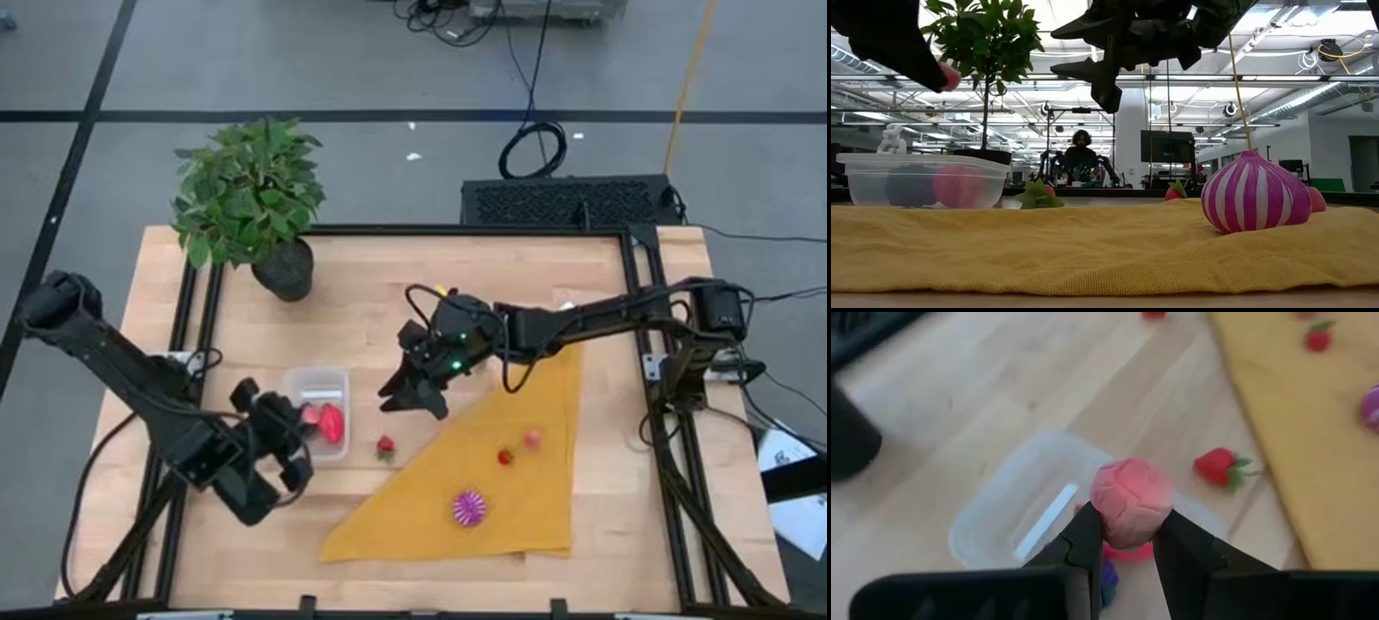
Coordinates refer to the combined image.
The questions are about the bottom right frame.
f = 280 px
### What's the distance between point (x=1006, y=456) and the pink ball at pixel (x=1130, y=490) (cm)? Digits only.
22.6

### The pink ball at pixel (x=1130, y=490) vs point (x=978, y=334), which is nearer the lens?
pink ball at pixel (x=1130, y=490)

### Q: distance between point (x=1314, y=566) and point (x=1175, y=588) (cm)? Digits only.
19.5

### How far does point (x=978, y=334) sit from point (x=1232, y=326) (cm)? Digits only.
33.2

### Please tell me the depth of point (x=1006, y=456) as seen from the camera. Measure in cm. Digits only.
28.3

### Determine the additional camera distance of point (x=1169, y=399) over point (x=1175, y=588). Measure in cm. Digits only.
22.6

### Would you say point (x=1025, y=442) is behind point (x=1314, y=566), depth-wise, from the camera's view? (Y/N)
Y

